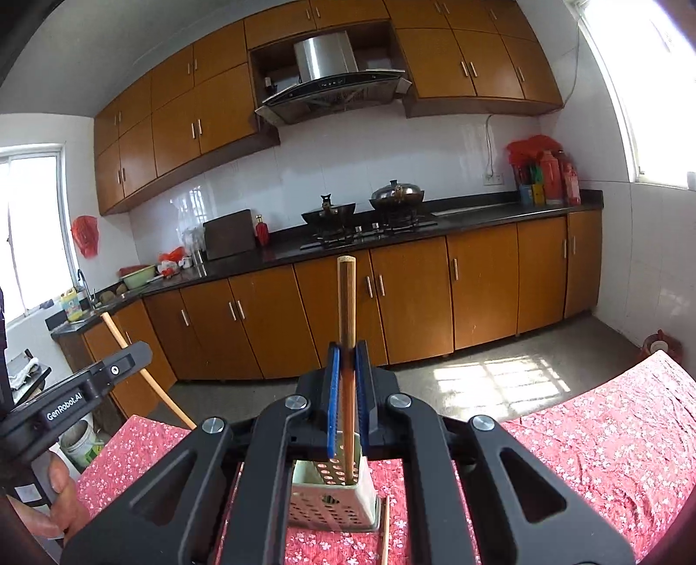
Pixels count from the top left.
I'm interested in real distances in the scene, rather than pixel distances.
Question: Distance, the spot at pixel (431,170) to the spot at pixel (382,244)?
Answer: 81.4 centimetres

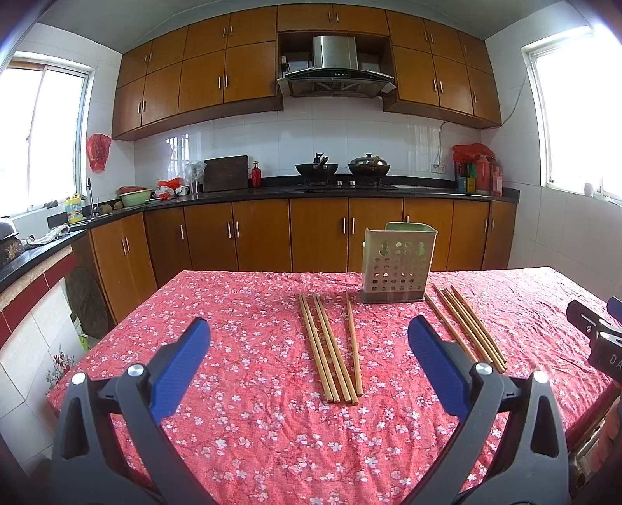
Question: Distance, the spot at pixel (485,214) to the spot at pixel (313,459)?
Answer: 198.9 centimetres

